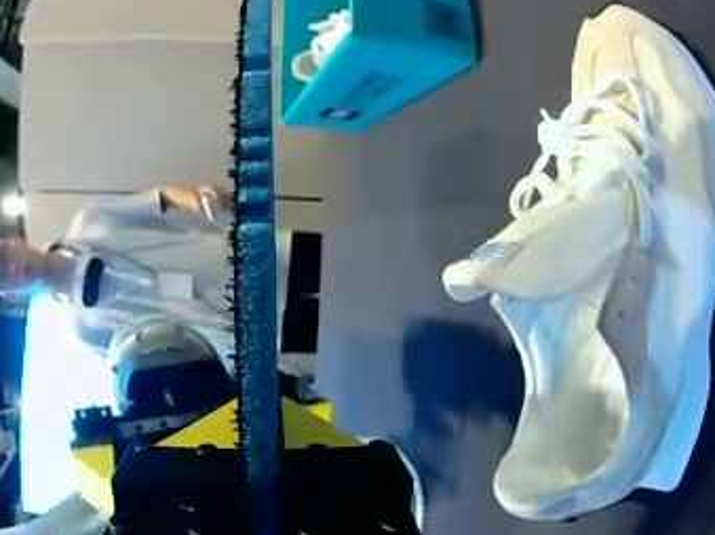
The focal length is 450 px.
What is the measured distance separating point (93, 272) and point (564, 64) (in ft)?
4.035

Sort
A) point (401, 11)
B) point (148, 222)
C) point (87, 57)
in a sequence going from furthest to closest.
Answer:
1. point (87, 57)
2. point (148, 222)
3. point (401, 11)

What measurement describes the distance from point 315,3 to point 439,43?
431mm

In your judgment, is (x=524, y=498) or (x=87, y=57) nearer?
(x=524, y=498)

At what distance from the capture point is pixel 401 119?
0.588 meters

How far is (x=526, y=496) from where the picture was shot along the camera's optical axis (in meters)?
0.192

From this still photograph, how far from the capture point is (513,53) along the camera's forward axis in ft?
1.178

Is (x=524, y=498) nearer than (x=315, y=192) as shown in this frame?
Yes

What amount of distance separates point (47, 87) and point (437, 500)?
198.6 centimetres

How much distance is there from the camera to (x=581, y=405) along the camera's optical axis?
0.228m

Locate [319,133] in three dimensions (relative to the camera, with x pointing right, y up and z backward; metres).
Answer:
(-0.156, 0.589, -1.896)

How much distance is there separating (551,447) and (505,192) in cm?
23.9

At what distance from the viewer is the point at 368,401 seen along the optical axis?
702 millimetres

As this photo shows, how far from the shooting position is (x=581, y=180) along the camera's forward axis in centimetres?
19.0

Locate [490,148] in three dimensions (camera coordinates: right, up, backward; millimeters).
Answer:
(133, 112, -410)

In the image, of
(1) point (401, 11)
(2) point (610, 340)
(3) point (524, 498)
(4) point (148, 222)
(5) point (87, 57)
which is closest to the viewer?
(2) point (610, 340)

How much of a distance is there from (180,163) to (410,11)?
5.280 feet

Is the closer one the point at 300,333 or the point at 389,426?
the point at 389,426

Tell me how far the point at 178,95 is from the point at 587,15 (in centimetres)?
173.7

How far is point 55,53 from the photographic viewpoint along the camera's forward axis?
54.73 inches

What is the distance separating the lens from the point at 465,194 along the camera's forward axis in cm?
45.6

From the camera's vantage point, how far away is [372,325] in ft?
2.278

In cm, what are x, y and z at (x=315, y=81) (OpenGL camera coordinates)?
(-4.3, 21.5, -48.2)
